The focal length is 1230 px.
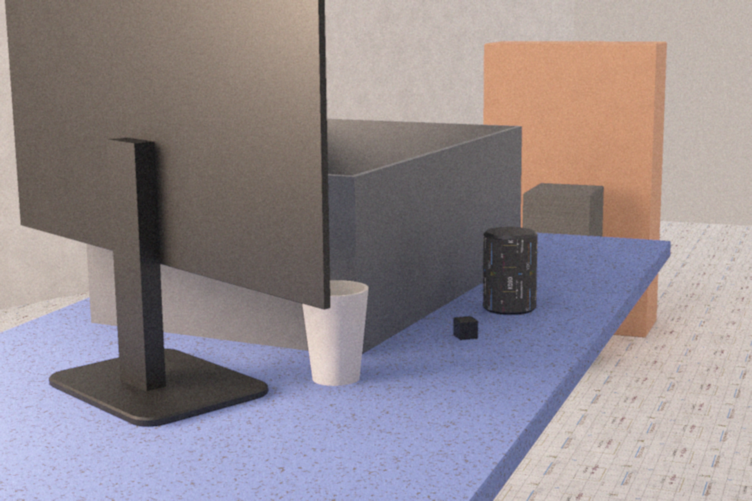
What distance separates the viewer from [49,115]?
4.798 ft

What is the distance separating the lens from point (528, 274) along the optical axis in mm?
1665

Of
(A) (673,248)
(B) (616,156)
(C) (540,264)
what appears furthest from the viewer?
(A) (673,248)

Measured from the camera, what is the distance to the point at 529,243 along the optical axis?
5.434 feet

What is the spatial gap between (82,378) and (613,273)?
88.4 centimetres

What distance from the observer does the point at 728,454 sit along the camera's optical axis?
2997 mm

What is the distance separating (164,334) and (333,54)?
3.98 metres

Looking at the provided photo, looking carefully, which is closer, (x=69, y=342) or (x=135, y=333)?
(x=135, y=333)

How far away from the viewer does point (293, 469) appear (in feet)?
3.74

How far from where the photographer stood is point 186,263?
1.29 m

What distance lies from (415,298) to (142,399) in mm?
453

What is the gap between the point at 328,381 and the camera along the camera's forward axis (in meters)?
1.38

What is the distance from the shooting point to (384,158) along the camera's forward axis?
81.89 inches

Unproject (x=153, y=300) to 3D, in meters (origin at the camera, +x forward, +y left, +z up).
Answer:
(1.324, 0.240, -0.053)

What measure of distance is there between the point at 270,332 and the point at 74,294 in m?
3.30

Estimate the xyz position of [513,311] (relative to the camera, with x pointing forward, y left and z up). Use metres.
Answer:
(1.668, -0.186, -0.083)

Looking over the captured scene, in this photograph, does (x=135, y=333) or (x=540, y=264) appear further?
(x=540, y=264)

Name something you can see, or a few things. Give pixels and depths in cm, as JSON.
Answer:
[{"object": "cup", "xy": [338, 334], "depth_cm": 136.1}, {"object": "can", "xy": [510, 270], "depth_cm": 165.7}]
